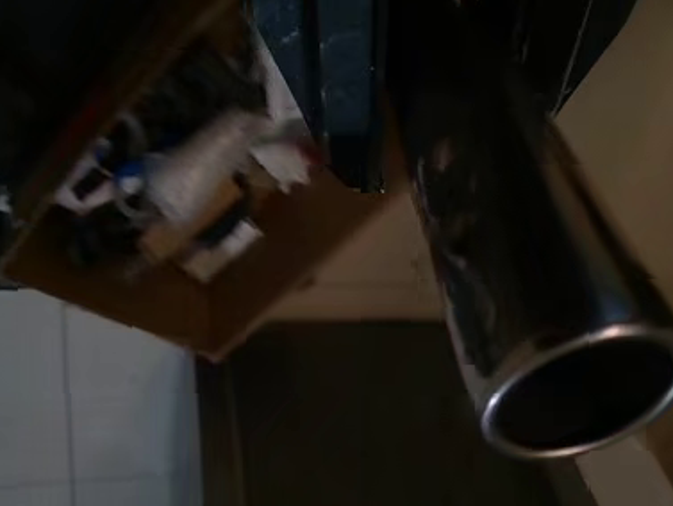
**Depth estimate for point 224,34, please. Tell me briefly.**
Around 73.9 centimetres.

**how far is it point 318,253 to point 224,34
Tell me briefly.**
That's roughly 26.2 centimetres.

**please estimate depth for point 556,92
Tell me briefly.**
8.6 centimetres.

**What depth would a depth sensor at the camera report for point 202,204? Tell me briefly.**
About 79.2 centimetres from the camera.

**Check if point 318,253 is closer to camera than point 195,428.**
yes

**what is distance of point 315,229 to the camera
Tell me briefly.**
That's 85.5 centimetres.

